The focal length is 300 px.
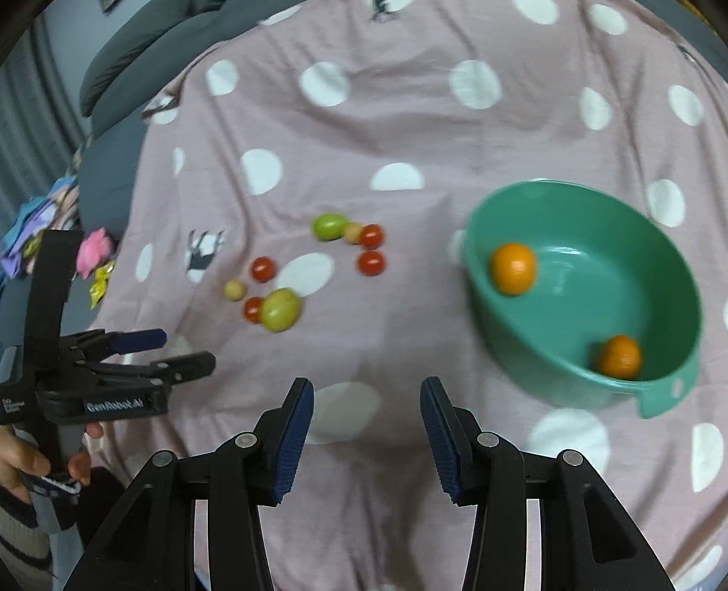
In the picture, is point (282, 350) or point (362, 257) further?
point (362, 257)

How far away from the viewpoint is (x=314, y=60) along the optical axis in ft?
1.006

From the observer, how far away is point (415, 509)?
13.6 centimetres

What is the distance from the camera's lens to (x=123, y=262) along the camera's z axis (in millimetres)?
429

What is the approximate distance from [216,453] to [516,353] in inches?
6.36

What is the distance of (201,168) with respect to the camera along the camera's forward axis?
37.7 cm

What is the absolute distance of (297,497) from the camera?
0.545 feet

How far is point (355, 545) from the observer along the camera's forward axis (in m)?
0.138

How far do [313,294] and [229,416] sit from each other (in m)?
0.155

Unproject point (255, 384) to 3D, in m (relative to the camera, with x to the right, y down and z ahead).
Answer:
(-0.093, 0.076, 0.232)

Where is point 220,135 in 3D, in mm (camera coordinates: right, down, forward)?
(-226, -256, 376)

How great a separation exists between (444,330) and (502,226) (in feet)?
0.363

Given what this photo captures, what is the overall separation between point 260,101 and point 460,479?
48.9 centimetres

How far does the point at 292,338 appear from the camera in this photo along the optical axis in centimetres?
27.1

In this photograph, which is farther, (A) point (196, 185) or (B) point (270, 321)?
(A) point (196, 185)

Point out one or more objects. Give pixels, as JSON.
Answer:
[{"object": "green plastic bowl", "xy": [658, 248]}]

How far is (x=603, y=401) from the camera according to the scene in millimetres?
130

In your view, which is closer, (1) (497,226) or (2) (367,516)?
(2) (367,516)
